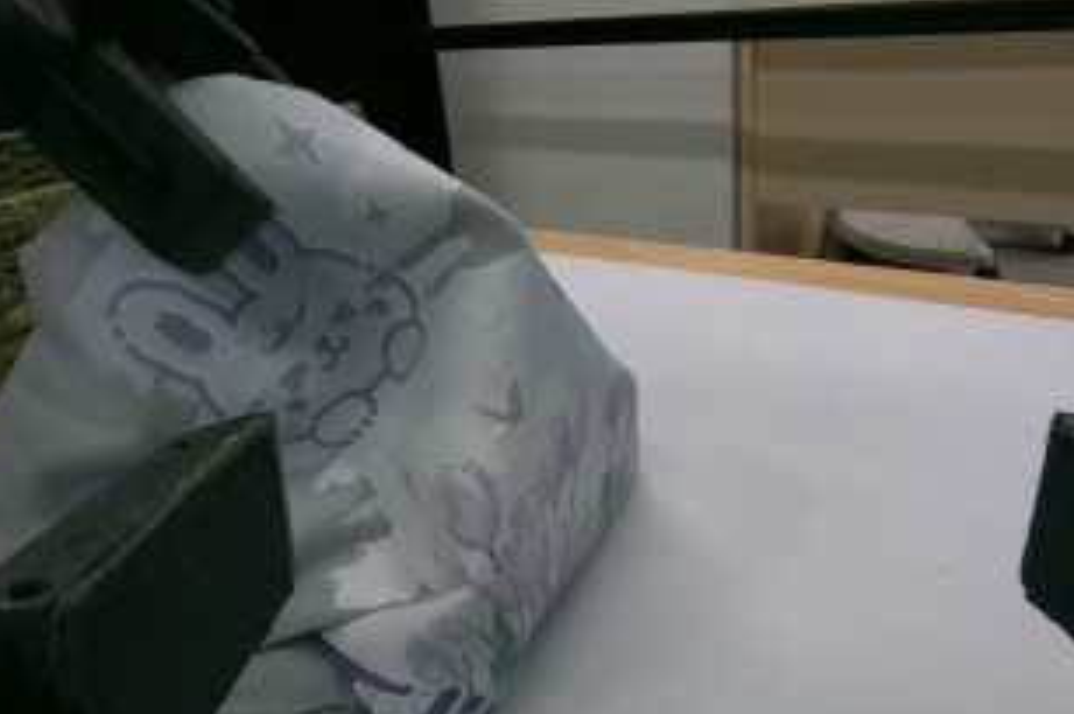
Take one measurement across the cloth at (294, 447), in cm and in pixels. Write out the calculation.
Actual span ≈ 16.6 cm
Endpoints: (32, 339), (579, 564)
Span in the image = √((579 - 32)² + (564 - 339)²) = 591 px
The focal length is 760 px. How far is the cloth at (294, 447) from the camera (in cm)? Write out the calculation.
Distance = focal length · actual span / span in the image = 760 · 16.6 / 591 = 21.3 cm
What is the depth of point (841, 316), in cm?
43.4
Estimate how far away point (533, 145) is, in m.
1.742
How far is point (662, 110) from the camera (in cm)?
157.3
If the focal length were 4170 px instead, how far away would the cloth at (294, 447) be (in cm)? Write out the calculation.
Distance = focal length · actual span / span in the image = 4170 · 16.6 / 591 = 117.1 cm
